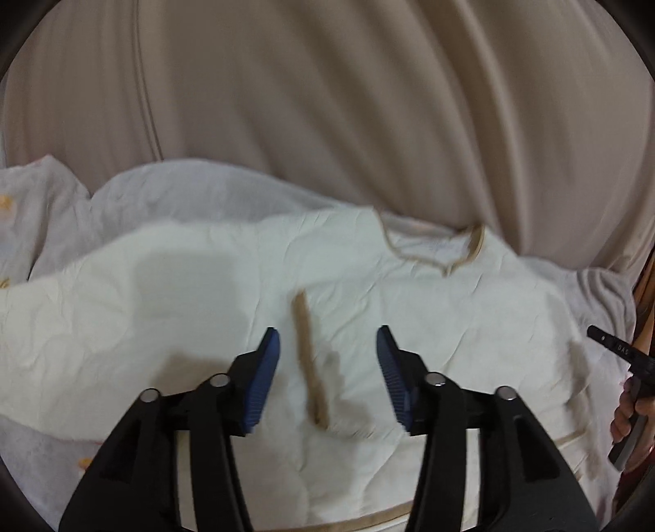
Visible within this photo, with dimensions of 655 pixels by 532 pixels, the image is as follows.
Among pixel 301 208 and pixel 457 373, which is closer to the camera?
pixel 457 373

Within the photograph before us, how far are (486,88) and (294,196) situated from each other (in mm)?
289

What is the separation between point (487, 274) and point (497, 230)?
121mm

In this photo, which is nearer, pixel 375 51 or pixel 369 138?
pixel 375 51

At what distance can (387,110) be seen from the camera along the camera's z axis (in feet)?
0.788

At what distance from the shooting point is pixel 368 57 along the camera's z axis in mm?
192

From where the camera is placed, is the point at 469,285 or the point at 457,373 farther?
the point at 469,285

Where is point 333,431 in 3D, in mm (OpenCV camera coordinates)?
(5, 127, 165)

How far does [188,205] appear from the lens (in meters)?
0.272

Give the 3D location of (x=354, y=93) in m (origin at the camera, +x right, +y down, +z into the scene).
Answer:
(0.031, -0.190, 0.230)

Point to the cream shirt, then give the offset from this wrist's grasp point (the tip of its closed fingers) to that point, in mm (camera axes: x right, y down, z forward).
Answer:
(409, 295), offset (92, -3, 139)

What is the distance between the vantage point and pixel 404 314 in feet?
0.823

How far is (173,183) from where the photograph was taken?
28.1cm

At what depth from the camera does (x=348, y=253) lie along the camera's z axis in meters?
0.296

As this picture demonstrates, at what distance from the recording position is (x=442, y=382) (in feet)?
0.237

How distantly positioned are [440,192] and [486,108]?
0.463ft

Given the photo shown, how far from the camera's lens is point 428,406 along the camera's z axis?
6.8 cm

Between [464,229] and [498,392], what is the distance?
0.369 metres
